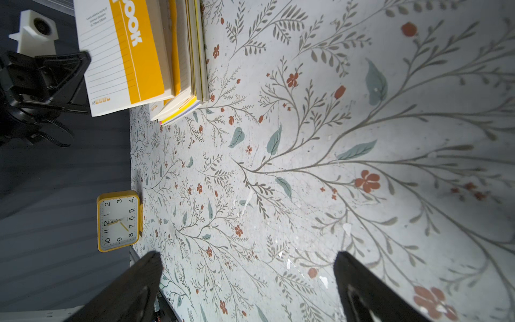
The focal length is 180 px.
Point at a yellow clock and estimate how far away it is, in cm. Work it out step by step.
Position in the image: (118, 220)
Edge pixels: (119, 191), (121, 248)
Size in pixels = sqrt((121 - 119)^2 + (248 - 191)^2) = 57 px
Actual size ≈ 15.6 cm
Depth = focal length * actual size / size in pixels = 180 * 15.6 / 57 = 49.3 cm
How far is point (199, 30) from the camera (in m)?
0.279
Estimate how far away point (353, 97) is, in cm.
14.2
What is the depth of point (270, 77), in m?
0.198
